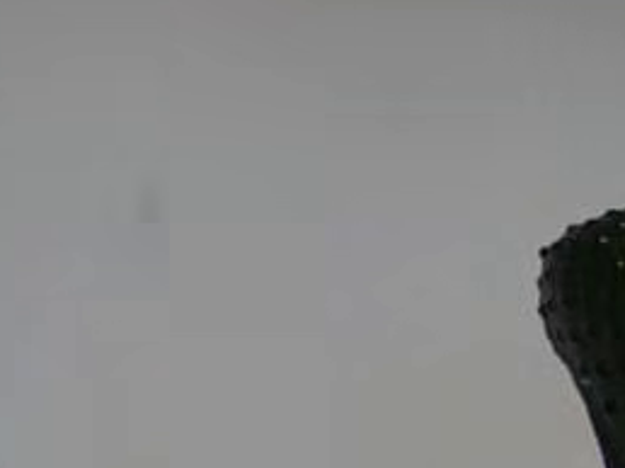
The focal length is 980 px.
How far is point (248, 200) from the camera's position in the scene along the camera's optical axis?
0.245m

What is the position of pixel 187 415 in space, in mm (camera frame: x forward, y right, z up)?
(182, -23, -34)

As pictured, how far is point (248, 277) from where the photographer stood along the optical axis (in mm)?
219

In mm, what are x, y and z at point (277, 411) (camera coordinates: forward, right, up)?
(185, -7, -33)

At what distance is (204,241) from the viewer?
0.229 m

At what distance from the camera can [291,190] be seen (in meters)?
0.250

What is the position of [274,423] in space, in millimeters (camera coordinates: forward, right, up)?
(183, -7, -34)

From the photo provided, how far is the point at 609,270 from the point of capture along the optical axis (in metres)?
0.098

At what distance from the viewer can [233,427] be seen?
18.1 cm

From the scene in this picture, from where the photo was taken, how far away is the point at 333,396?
0.620 feet

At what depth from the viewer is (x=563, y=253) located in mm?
107

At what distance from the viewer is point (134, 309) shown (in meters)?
0.207
